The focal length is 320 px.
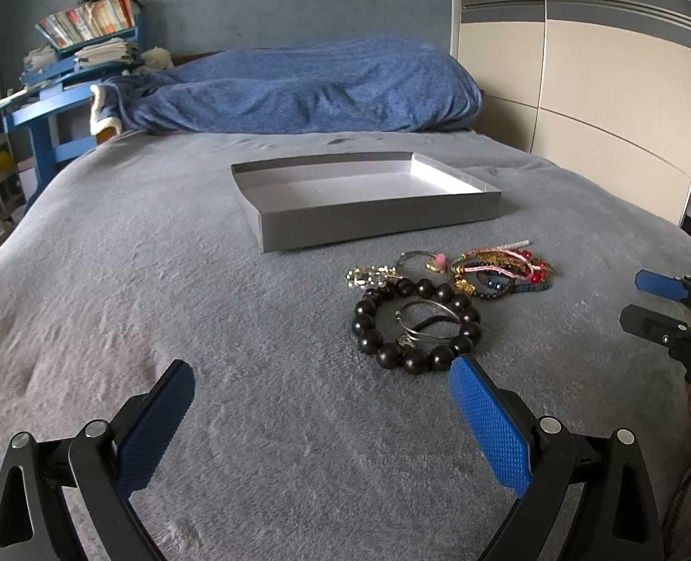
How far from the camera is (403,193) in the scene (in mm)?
406

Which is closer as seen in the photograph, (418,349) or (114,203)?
(418,349)

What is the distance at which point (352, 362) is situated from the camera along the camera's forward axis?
0.17m

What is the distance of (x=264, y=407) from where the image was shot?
0.14m

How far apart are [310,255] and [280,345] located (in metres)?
0.10

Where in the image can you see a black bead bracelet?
[417, 326]

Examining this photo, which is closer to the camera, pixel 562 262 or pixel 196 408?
pixel 196 408

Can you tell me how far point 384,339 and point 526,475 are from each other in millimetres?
135

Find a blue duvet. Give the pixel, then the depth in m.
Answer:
[301, 87], 0.892 m

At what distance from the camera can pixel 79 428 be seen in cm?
10.9

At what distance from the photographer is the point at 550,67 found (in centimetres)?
102.9

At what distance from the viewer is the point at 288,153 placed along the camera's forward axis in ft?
1.85

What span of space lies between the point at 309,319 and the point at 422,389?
0.08m

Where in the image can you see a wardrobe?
(578, 62)

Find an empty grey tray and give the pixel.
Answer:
(373,226)

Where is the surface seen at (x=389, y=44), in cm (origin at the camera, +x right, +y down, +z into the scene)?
(20.0, -95.9, 102.2)

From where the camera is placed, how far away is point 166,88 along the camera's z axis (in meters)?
0.79

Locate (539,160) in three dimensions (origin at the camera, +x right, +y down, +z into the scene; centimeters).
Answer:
(57.0, -34.0, 74.4)

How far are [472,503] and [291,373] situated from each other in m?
0.11

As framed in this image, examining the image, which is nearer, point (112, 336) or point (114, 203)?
point (112, 336)

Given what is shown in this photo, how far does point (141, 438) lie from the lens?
0.209ft
